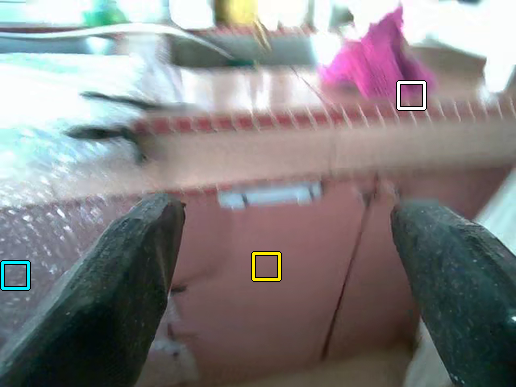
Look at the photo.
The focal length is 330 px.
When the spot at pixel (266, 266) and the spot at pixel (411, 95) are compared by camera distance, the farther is the spot at pixel (266, 266).
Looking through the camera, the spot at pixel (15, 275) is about 370 mm away.
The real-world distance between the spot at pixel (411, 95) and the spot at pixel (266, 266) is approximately 345 mm.
